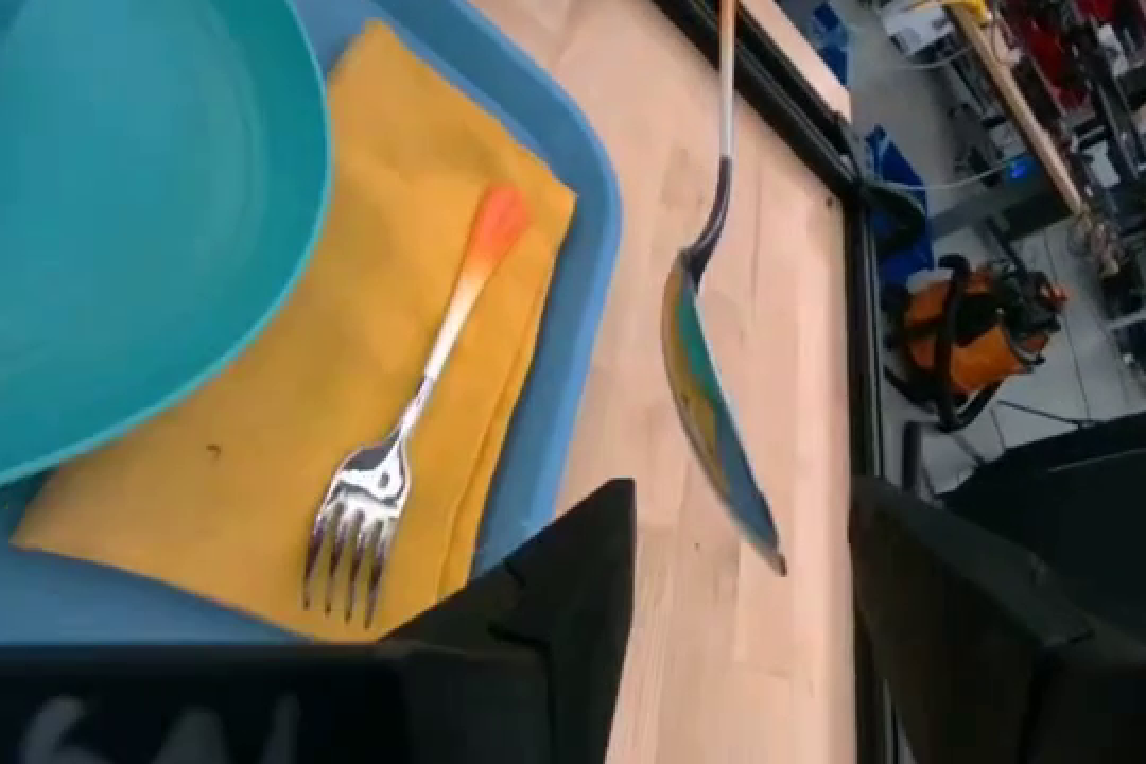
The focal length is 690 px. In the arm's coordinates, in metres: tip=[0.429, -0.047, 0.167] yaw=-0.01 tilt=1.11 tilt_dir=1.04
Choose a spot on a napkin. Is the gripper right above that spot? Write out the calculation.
Napkin: at (183, 506)
Going straight down, the gripper lands at: (331, 638)
Gap right in the picture ≈ -0.050 m
Gap up in the picture ≈ 0.027 m
Picture right, in the arm's axes = (cos(yaw), sin(yaw)) = (cos(-0.01), sin(-0.01)) = (1.000, -0.010)
Picture up, in the arm's axes = (-sin(yaw), cos(yaw)) = (0.010, 1.000)
Move = gap right × picture right + gap up × picture up = -0.050 × (1.000, -0.010) + 0.027 × (0.010, 1.000) = (-0.050, 0.028) m
Goal = tip + move = (0.429, -0.047) + (-0.050, 0.028) = (0.379, -0.019) m
Distance to move = √((-0.050)² + 0.028²) = 0.057 m
Lined up (within 0.02 m)? 0.057 ≥ 0.02, so no
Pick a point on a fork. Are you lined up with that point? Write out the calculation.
Fork: at (361, 508)
Going straight down, the gripper lands at: (331, 638)
Gap right in the picture ≈ -0.001 m
Gap up in the picture ≈ 0.041 m
Picture right, in the arm's axes = (cos(yaw), sin(yaw)) = (cos(-0.01), sin(-0.01)) = (1.000, -0.010)
Picture up, in the arm's axes = (-sin(yaw), cos(yaw)) = (0.010, 1.000)
Move = gap right × picture right + gap up × picture up = -0.001 × (1.000, -0.010) + 0.041 × (0.010, 1.000) = (-0.001, 0.041) m
Goal = tip + move = (0.429, -0.047) + (-0.001, 0.041) = (0.428, -0.006) m
Distance to move = √((-0.001)² + 0.041²) = 0.041 m
Lined up (within 0.02 m)? 0.041 ≥ 0.02, so no
